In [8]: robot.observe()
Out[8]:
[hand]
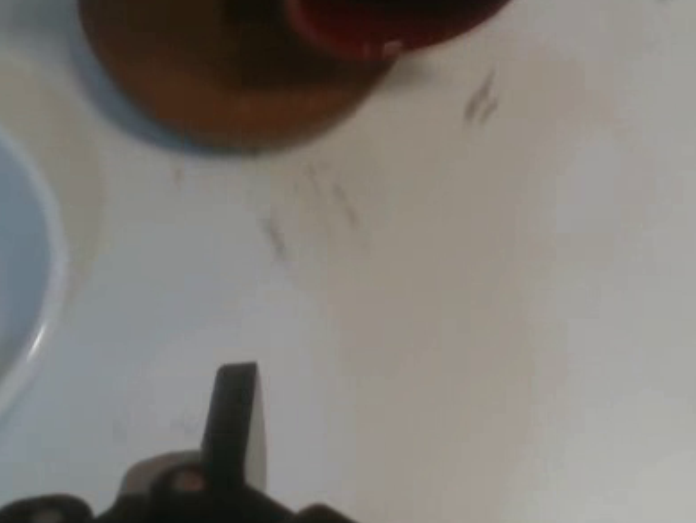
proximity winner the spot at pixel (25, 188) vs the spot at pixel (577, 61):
spot at pixel (25, 188)
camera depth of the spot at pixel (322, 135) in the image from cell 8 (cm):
45.8
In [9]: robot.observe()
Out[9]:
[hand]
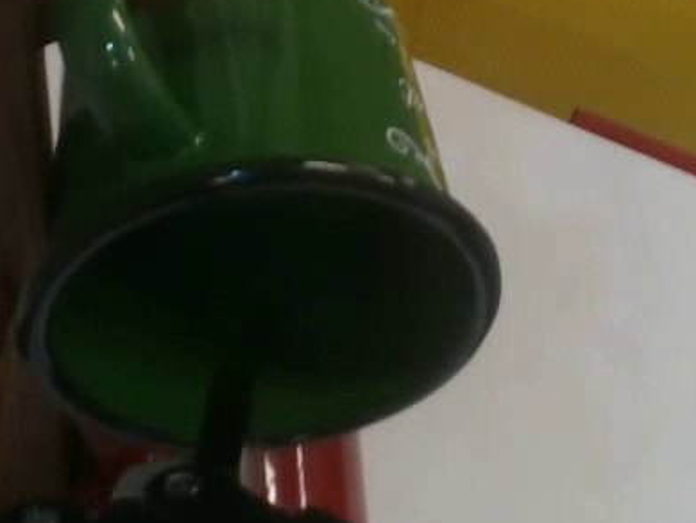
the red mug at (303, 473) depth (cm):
28.0
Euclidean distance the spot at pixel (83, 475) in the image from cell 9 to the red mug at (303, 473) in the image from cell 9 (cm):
6.2
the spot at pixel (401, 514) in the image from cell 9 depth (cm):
41.2
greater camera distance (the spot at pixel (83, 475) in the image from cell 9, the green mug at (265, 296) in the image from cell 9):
spot at pixel (83, 475) in the image from cell 9
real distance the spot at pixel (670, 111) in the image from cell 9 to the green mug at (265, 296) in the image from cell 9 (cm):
69.5
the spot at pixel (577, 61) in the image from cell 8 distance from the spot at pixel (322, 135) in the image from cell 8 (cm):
11.9
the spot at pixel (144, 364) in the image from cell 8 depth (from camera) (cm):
41.9
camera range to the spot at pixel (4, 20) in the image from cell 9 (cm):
17.4
